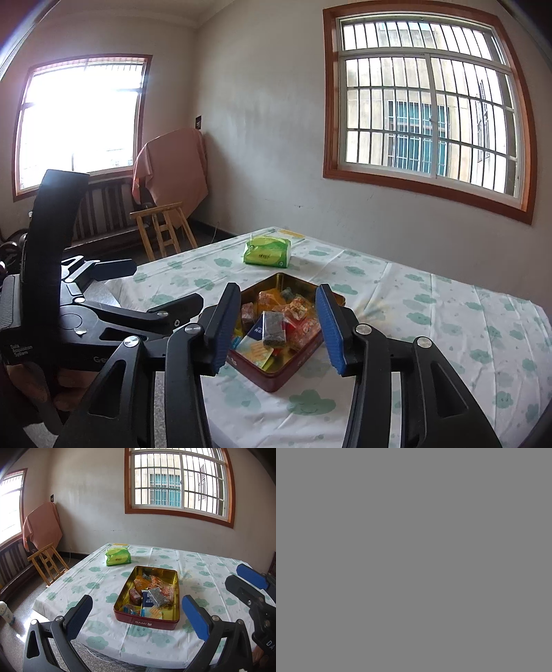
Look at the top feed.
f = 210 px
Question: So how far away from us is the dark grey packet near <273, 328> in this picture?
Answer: 316mm.

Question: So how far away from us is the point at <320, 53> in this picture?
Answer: 1209mm.

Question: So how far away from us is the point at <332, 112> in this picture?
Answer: 1308mm.

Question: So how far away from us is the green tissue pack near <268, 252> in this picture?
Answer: 625mm.

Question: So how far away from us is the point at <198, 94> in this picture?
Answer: 2310mm.

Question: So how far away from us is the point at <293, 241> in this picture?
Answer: 839mm.

